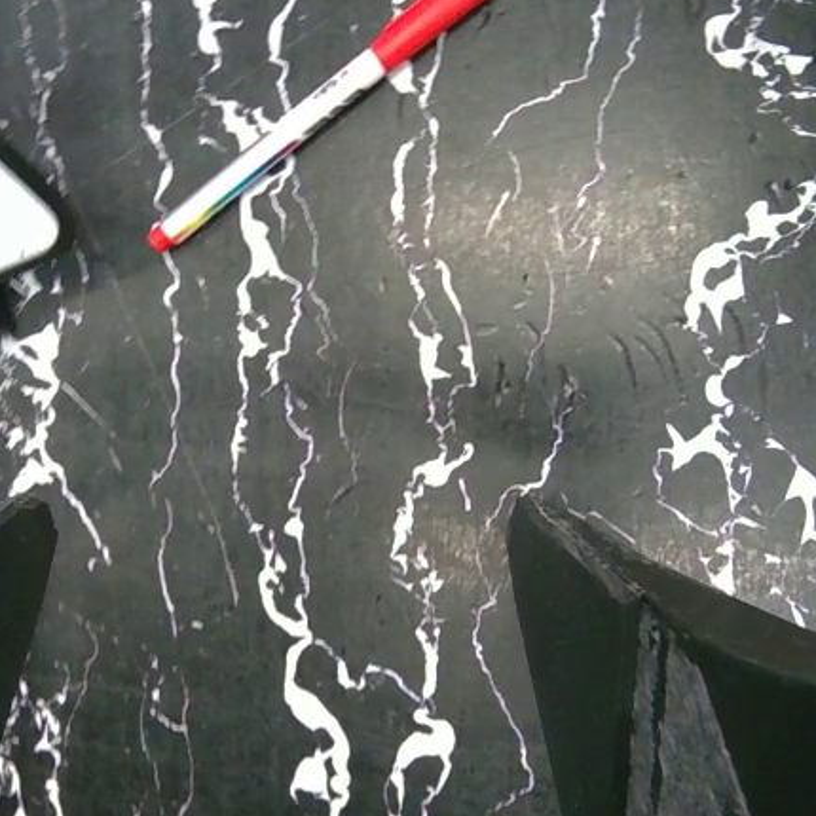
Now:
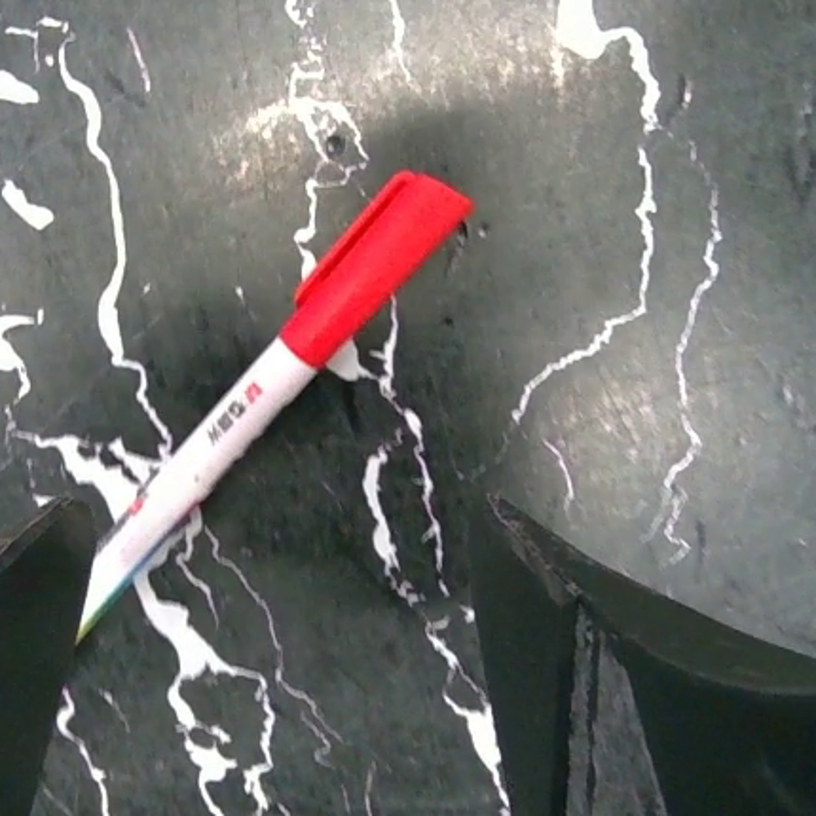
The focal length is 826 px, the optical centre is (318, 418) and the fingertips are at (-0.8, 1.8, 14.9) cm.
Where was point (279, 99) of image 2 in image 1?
out of view
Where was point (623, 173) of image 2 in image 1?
out of view
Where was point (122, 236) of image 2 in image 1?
out of view
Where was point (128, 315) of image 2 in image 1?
[287, 32]
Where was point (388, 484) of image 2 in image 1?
[409, 163]
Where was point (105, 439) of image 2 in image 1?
[252, 106]
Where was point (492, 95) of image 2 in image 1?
out of view
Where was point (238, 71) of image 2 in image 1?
out of view
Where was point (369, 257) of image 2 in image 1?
[430, 6]
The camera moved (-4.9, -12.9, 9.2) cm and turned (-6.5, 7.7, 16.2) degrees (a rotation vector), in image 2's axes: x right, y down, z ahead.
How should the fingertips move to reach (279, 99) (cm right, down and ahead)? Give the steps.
Match in image 1: out of view, so can't triangulate
Depth by eye ≈ 15.2 cm
Right of the camera = (x - centre x) × depth / focal length = (279 - 318) × 15.2 / 826 = -0.7 cm
Down from the camera = (y - centre y) × depth / focal length = (99 - 418) × 15.2 / 826 = -5.9 cm
Offset = (right, down, depth) - fingertips = (-0.7, -5.9, 15.2) - (-0.8, 1.8, 14.9) = (0.1, -7.7, 0.3) cm
Would the fingertips close on that exact spot? no
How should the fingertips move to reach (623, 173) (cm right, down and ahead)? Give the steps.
Match in image 1: out of view, so can't triangulate
Depth by eye ≈ 15.0 cm
Right of the camera = (x - centre x) × depth / focal length = (623 - 318) × 15.0 / 826 = 5.5 cm
Down from the camera = (y - centre y) × depth / focal length = (173 - 418) × 15.0 / 826 = -4.4 cm
Offset = (right, down, depth) - fingertips = (5.5, -4.4, 15.0) - (-0.8, 1.8, 14.9) = (6.3, -6.2, 0.1) cm
Would the fingertips close on that exact spot? no
